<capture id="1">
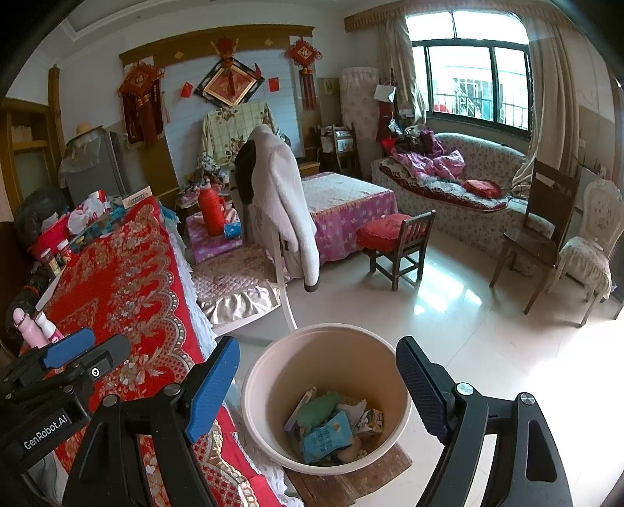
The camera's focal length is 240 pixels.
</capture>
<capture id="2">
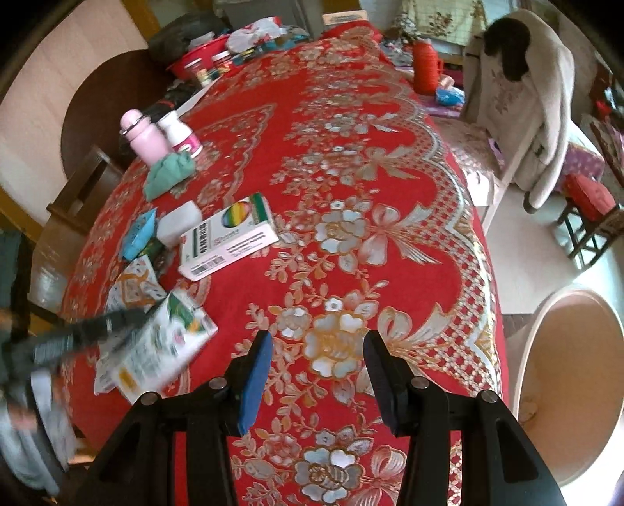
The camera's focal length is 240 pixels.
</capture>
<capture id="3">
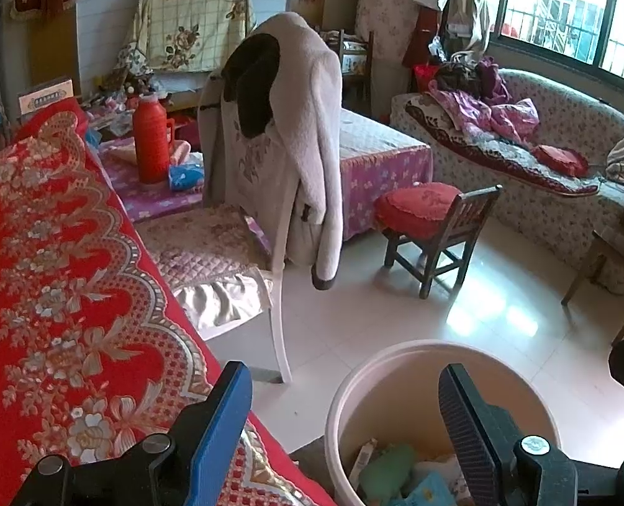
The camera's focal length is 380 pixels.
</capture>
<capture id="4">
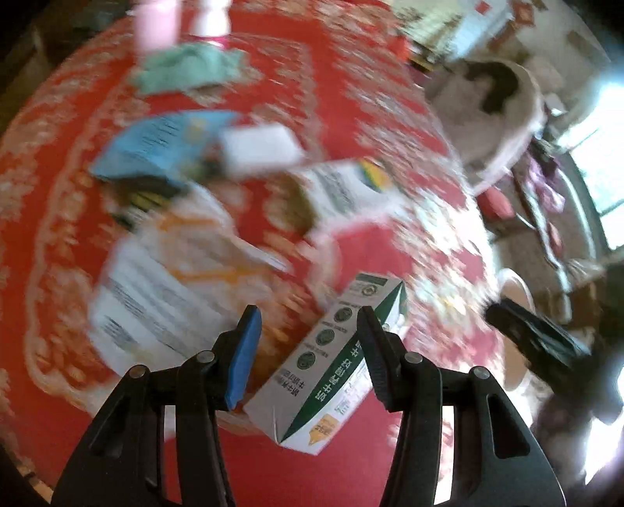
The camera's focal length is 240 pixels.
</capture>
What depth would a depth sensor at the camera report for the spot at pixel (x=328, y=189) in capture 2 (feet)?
0.8 ft
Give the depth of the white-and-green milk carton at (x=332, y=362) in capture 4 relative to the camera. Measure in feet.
0.4 ft
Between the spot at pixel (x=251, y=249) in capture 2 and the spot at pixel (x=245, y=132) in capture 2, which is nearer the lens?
The spot at pixel (x=251, y=249) in capture 2
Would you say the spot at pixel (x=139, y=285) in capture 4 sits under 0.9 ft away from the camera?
Yes
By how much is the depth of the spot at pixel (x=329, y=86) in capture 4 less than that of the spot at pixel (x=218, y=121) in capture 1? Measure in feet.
6.2 ft
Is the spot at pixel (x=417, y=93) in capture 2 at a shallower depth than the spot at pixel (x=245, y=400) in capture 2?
No
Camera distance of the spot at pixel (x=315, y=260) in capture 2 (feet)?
0.7 ft
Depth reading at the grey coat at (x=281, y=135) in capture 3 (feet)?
2.3 ft
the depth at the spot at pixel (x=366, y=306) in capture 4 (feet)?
0.4 ft
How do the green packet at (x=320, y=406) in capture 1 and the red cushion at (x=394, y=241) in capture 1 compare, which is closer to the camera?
The green packet
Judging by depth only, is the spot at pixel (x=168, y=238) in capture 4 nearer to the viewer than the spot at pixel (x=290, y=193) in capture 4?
Yes
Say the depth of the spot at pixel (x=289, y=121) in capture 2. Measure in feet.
1.2 ft
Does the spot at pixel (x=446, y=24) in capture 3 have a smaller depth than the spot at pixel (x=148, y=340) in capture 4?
No
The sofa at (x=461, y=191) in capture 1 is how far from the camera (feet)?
5.8 ft
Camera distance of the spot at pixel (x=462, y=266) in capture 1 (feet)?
5.3 ft
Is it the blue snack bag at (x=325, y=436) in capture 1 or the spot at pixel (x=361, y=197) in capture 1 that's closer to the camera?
The blue snack bag at (x=325, y=436) in capture 1
